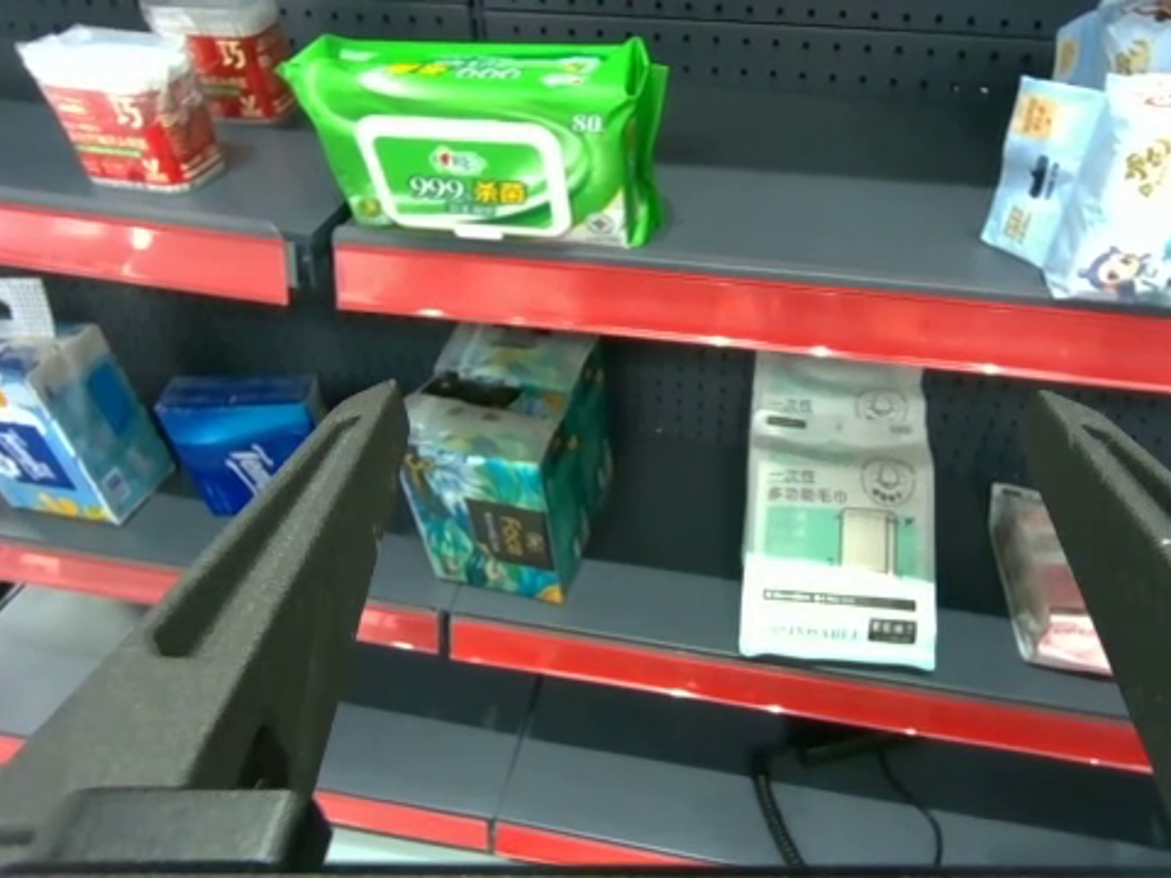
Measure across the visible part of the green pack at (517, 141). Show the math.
Physical size ≈ 18.1 cm
Edge pixels: (322, 140), (651, 142)
Size in pixels = √((651 − 322)² + (142 − 140)²) = 329 px
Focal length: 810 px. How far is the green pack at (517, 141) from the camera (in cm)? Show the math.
Distance from the camera = focal length × physical size ÷ size in pixels = 810 × 18.1 ÷ 329 = 44.6 cm
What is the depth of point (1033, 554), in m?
0.76
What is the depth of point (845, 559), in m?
0.72
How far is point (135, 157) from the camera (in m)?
0.50
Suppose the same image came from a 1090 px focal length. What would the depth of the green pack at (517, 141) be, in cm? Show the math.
Distance from the camera = focal length × physical size ÷ size in pixels = 1090 × 18.1 ÷ 329 = 60.0 cm
